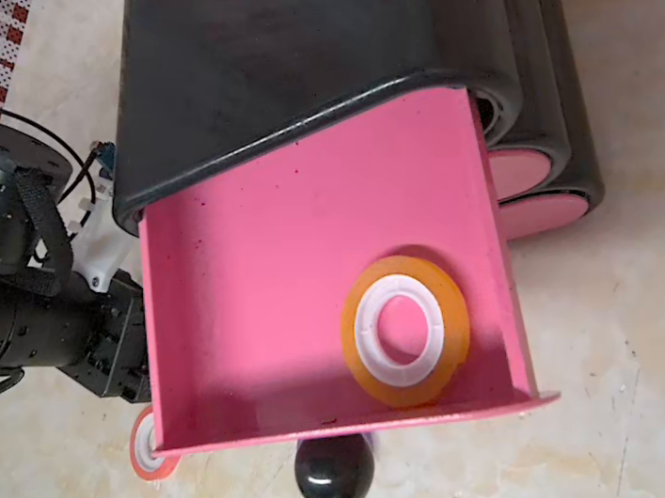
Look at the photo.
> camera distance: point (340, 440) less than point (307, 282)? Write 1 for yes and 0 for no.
0
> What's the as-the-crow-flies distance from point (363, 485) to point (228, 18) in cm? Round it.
26cm
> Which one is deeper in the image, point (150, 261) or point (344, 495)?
Point (344, 495)
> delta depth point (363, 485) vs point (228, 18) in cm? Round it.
11cm
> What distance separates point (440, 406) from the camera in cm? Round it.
24cm
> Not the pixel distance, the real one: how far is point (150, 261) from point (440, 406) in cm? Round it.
15cm
